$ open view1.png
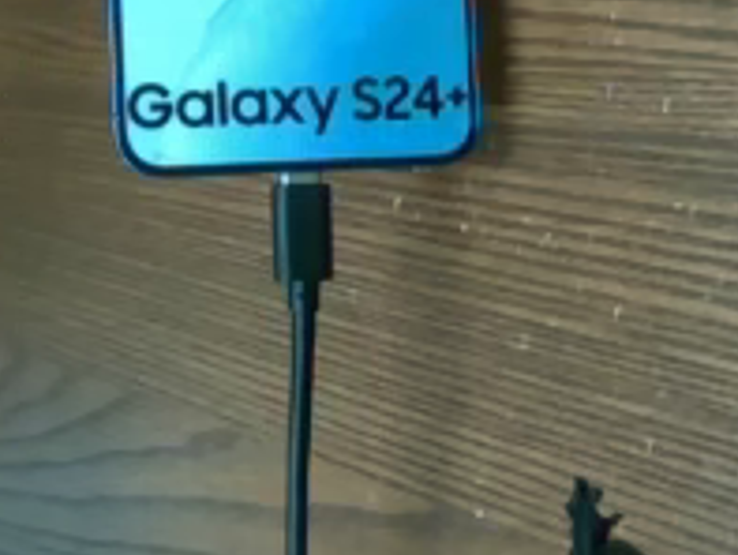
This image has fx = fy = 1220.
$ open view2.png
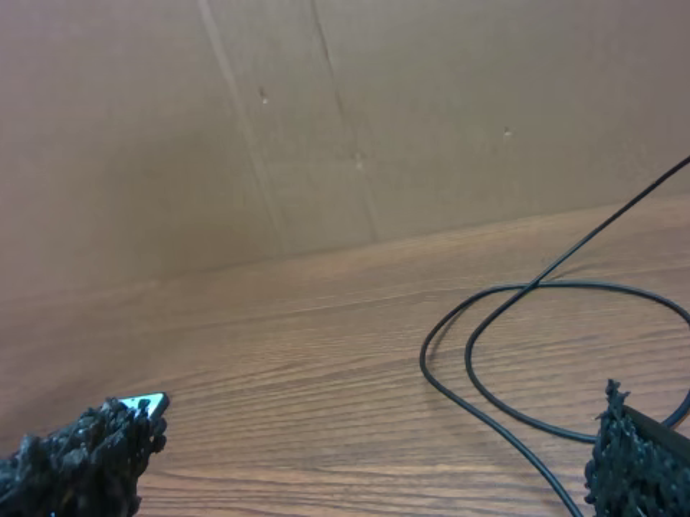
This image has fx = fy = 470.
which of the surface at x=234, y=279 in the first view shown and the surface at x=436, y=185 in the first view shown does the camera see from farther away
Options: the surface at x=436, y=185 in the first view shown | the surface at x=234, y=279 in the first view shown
the surface at x=234, y=279 in the first view shown
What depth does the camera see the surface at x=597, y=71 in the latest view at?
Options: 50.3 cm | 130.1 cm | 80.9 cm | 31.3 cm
50.3 cm
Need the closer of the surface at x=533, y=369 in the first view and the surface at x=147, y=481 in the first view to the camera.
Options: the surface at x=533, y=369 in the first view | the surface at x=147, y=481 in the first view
the surface at x=533, y=369 in the first view
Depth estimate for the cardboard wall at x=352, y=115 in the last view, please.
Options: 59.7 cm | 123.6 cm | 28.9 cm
59.7 cm
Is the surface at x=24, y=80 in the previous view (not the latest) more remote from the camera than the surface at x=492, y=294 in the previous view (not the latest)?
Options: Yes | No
Yes
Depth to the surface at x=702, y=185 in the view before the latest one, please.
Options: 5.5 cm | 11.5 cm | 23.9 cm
23.9 cm
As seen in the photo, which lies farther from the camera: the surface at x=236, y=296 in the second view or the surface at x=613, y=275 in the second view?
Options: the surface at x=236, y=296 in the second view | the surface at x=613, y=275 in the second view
the surface at x=236, y=296 in the second view
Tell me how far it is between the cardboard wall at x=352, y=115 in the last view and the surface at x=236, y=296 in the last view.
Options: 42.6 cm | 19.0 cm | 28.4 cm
28.4 cm
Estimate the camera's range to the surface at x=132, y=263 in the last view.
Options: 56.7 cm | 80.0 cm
80.0 cm
